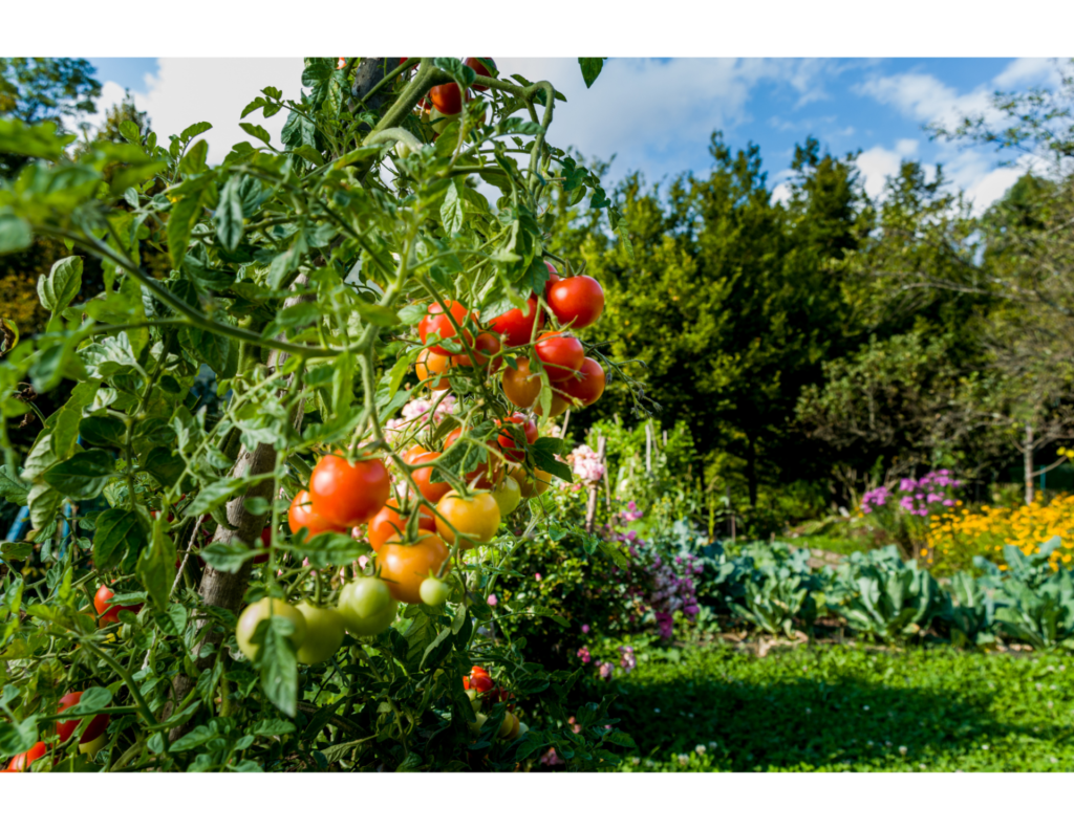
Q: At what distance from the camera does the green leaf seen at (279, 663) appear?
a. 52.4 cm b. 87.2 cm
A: a. 52.4 cm
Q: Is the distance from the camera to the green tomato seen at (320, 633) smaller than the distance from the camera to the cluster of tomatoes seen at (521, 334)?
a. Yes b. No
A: a. Yes
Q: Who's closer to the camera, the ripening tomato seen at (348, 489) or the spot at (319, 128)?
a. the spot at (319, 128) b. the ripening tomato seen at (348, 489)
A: b. the ripening tomato seen at (348, 489)
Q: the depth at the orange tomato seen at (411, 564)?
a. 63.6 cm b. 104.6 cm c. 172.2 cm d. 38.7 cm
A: a. 63.6 cm
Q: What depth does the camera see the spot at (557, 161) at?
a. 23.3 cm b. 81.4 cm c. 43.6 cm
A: b. 81.4 cm
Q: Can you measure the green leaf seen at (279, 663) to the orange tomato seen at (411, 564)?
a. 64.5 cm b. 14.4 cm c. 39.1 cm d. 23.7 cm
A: b. 14.4 cm
